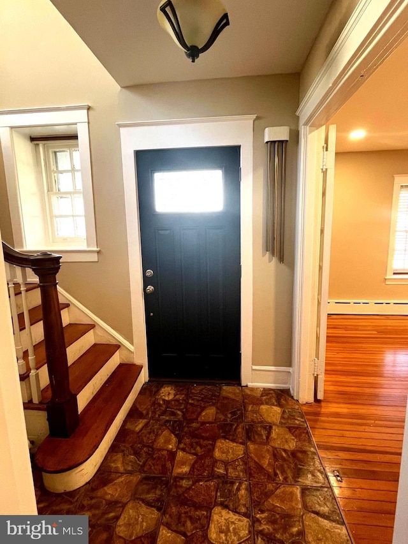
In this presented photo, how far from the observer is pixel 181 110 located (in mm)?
2137

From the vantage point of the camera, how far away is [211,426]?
1.94m

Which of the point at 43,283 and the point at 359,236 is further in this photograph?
the point at 359,236

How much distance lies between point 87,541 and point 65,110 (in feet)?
9.28

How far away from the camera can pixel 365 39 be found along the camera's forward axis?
3.34 feet

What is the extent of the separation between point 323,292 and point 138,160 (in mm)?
1911

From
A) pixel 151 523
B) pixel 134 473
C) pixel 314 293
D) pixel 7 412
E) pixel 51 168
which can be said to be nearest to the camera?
pixel 7 412

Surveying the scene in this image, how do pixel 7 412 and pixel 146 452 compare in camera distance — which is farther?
pixel 146 452

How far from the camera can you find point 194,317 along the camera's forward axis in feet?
8.05

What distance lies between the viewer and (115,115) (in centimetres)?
221

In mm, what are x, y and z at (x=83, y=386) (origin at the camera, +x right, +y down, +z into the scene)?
(-864, 825, 1873)

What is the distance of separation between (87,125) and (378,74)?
2354 mm

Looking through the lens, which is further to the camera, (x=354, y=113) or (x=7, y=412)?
(x=354, y=113)

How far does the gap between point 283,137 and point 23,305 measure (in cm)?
214

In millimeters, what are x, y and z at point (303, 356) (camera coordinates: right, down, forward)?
(814, 691, 2139)

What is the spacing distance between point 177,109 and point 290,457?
2680mm

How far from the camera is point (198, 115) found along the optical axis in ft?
7.00

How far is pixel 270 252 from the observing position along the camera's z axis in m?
2.23

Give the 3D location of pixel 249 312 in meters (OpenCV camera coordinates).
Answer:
(0.41, 0.36, 2.33)

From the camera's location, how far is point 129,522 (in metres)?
1.31

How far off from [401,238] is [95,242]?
465 cm

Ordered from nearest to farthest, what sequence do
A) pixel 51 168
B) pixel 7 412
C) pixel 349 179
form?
pixel 7 412 → pixel 51 168 → pixel 349 179

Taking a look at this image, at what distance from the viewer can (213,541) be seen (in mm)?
1225
